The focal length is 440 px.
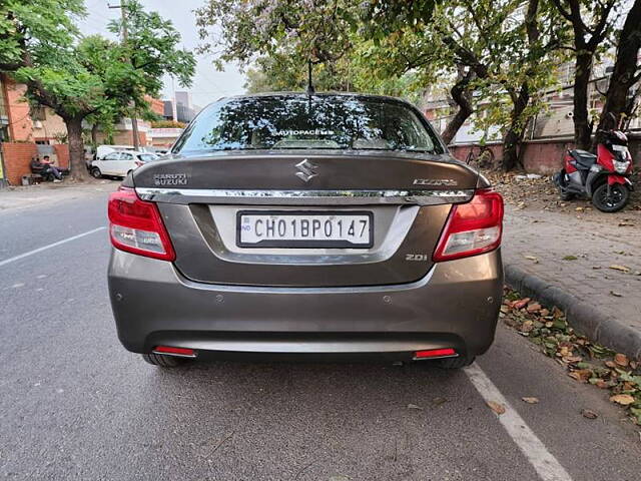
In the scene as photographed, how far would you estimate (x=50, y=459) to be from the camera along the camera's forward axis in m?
1.88

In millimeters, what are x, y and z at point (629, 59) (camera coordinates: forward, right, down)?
(7297, 5099, -2983)

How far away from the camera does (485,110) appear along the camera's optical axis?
9.20 meters

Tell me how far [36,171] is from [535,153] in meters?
19.1

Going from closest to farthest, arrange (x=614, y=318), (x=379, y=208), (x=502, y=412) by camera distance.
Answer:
(x=379, y=208) < (x=502, y=412) < (x=614, y=318)

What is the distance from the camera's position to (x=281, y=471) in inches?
71.5

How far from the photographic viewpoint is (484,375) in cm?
259

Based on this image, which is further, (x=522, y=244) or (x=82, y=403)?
(x=522, y=244)

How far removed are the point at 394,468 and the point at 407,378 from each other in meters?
0.74

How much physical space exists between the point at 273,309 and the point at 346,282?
321 mm

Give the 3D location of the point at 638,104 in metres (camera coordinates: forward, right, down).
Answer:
(8.40, 6.04, -2.58)

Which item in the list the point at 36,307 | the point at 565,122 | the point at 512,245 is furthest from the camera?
the point at 565,122

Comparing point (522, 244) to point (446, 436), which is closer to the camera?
point (446, 436)

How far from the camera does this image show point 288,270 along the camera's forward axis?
72.4 inches

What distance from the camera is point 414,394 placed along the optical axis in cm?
237

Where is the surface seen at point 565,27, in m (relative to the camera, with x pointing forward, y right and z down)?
(8.34, 4.62, -4.02)

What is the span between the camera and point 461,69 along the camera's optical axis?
42.7 feet

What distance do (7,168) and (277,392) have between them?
1980 cm

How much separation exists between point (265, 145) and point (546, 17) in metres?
9.28

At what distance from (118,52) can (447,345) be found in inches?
760

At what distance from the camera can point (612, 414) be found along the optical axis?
2.22m

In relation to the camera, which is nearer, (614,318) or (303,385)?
(303,385)

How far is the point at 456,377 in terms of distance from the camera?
8.36 feet
